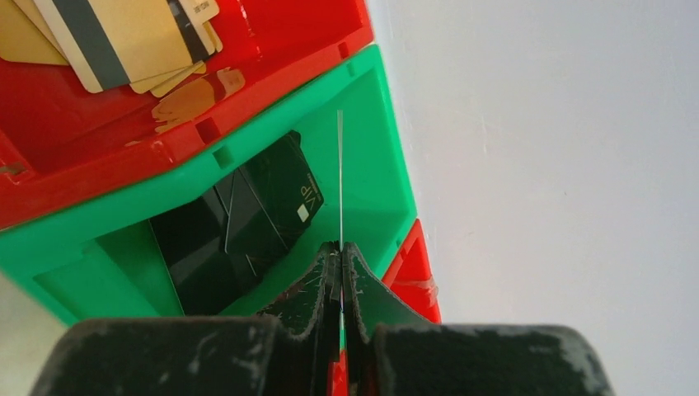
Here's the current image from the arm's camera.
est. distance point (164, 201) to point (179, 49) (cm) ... 10.6
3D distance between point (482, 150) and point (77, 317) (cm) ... 36.2
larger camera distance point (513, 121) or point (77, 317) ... point (513, 121)
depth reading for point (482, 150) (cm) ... 38.0
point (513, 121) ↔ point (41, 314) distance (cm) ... 37.2
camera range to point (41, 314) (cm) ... 14.2
